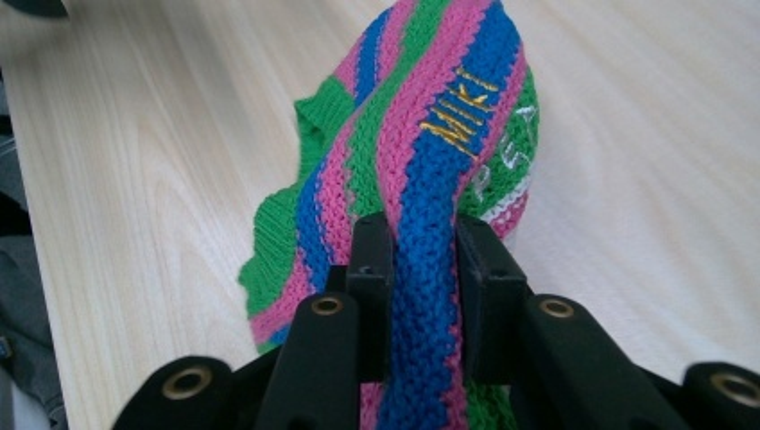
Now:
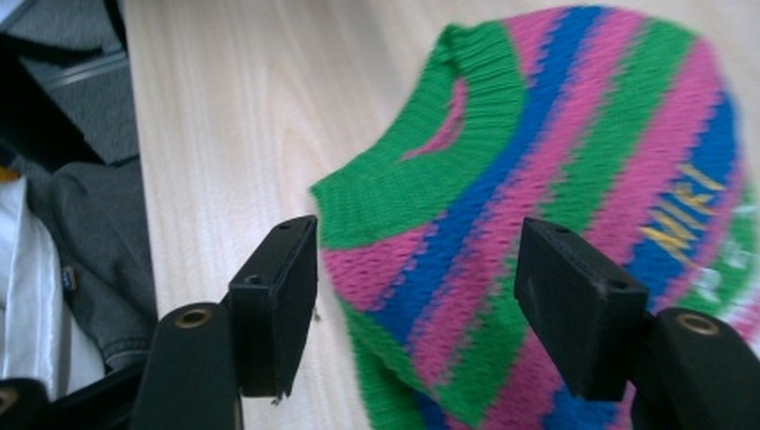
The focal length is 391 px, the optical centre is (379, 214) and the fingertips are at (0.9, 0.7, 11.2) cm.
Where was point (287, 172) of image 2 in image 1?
[159, 218]
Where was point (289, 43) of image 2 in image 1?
[154, 103]
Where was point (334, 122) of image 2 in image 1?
[196, 167]
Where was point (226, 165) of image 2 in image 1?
[107, 222]
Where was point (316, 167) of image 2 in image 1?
[183, 210]
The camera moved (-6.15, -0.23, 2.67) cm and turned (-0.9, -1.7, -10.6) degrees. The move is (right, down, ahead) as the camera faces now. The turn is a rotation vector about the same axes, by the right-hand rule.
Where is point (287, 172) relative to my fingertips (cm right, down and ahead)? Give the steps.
In image 1: (159, 218)
Lens distortion: small
With the camera's turn undone = (159, 218) rotated by (0.9, 1.7, 10.6) degrees = (177, 173)
Parallax in x = 177 - 287 = -110 px
Pixels from centre = 177 - 379 = -202 px
Depth = (focal length * move right - pixels from centre * move ahead) / parallax = (391 * (-6.15) - (-202) * 2.67) / (-110) = (-2404.65 - (-539.34)) / (-110) = -1865.31 / (-110) = 17.0 cm
Right of the camera = (x - centre x) * depth / focal length = (287 - 379) * 17.0 / 391 = -4.0 cm
Down from the camera = (y - centre y) * depth / focal length = (172 - 214) * 17.0 / 391 = -1.8 cm
From the fingertips = (right, down, depth) - fingertips = (-4.0, -1.8, 17.0) - (0.9, 0.7, 11.2) = (-4.9, -2.5, 5.8) cm
Between the fingers? no
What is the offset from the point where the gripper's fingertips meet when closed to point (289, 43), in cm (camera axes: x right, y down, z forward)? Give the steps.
In image 1: (154, 103)
Lens distortion: small
With the camera's turn undone = (154, 103) rotated by (0.9, 1.7, 10.6) degrees = (192, 60)
Parallax in x = 192 - 289 = -97 px
Pixels from centre = 192 - 379 = -187 px
Depth = (focal length * move right - pixels from centre * move ahead) / parallax = (391 * (-6.15) - (-187) * 2.67) / (-97) = (-2404.65 - (-499.29)) / (-97) = -1905.36 / (-97) = 19.6 cm
Right of the camera = (x - centre x) * depth / focal length = (289 - 379) * 19.6 / 391 = -4.5 cm
Down from the camera = (y - centre y) * depth / focal length = (43 - 214) * 19.6 / 391 = -8.6 cm
From the fingertips = (right, down, depth) - fingertips = (-4.5, -8.6, 19.6) - (0.9, 0.7, 11.2) = (-5.4, -9.3, 8.4) cm
Between the fingers? no
